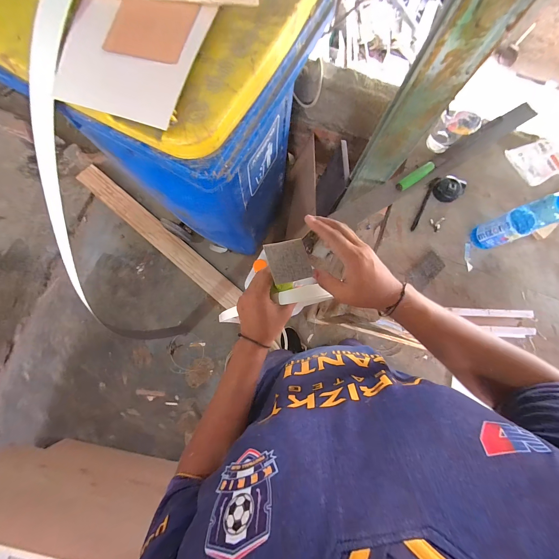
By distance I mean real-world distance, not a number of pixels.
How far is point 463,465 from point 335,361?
0.671 feet

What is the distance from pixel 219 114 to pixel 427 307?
459 mm

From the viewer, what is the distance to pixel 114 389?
1316mm

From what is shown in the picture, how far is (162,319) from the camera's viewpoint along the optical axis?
1369mm

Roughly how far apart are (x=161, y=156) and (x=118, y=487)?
146.6 centimetres

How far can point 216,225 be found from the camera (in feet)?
3.539

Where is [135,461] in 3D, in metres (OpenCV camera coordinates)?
(-0.718, 0.905, 1.242)

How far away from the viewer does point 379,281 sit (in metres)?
0.317

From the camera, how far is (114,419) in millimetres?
1343

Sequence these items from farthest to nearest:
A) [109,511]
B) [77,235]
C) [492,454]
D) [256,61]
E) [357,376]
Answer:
[77,235]
[109,511]
[256,61]
[357,376]
[492,454]

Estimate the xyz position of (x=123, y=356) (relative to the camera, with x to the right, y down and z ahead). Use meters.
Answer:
(-0.834, 0.414, 1.335)

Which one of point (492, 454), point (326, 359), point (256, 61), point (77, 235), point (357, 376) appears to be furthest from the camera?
point (77, 235)

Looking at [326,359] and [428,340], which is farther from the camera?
[326,359]

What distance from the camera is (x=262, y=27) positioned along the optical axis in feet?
1.529

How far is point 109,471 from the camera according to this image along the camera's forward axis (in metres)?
1.152

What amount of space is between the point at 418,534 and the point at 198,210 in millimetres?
993

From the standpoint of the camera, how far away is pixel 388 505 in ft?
0.491

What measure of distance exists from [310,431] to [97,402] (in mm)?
1561

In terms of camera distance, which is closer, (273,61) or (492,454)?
(492,454)

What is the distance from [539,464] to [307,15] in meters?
0.762

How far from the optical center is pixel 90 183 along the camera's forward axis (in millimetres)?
1526

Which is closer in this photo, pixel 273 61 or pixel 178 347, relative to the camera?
pixel 273 61

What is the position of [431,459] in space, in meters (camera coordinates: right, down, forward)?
(0.103, 0.123, 0.170)
